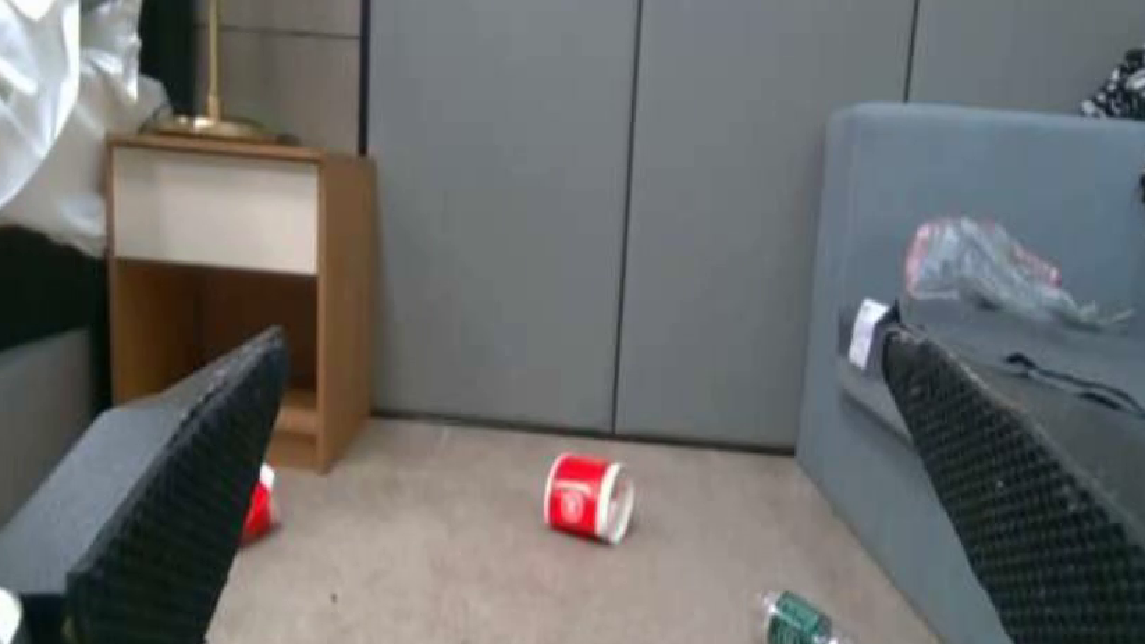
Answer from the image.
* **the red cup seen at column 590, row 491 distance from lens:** 1061 mm
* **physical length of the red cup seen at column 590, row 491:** 151 mm
